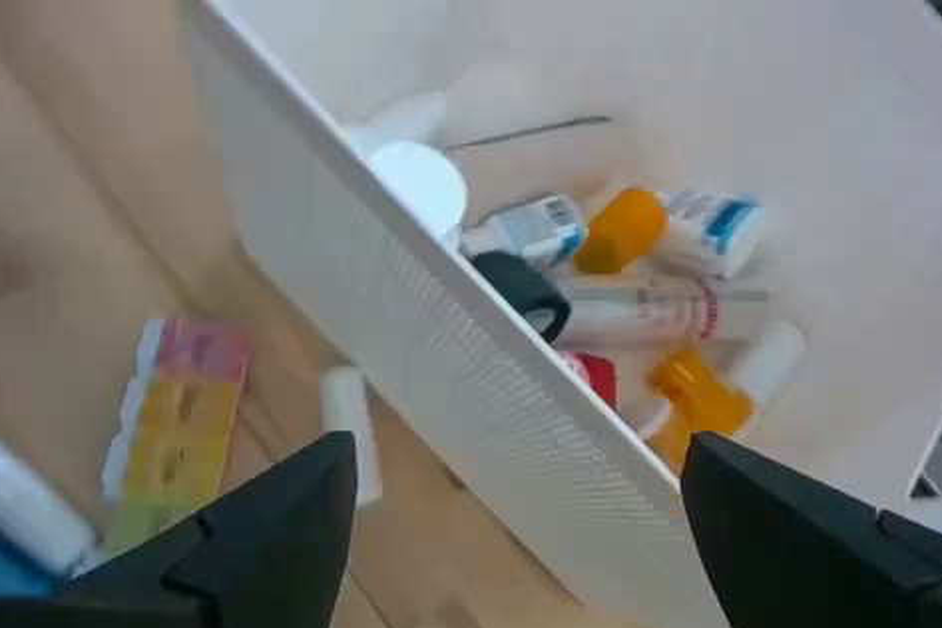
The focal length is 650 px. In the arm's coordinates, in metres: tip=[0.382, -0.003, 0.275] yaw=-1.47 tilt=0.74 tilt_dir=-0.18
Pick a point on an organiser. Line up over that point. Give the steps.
Organiser: pixel (825, 106)
Where the gripper would land: (369, 551)
Error right in the image ≈ 0.240 m
Error up in the image ≈ 0.248 m
Image right, in the arm's axes = (cos(yaw), sin(yaw)) = (cos(-1.47), sin(-1.47)) = (0.101, -0.995)
Image up, in the arm's axes = (-sin(yaw), cos(yaw)) = (0.995, 0.101)
Move = error right · image right + error up · image up = 0.240 · (0.101, -0.995) + 0.248 · (0.995, 0.101) = (0.271, -0.214) m
Target = tip + move = (0.382, -0.003) + (0.271, -0.214) = (0.653, -0.217) m
Distance to move = √(0.271² + (-0.214)²) = 0.345 m
Lined up already (within 0.02 m)? 0.345 ≥ 0.02, so no
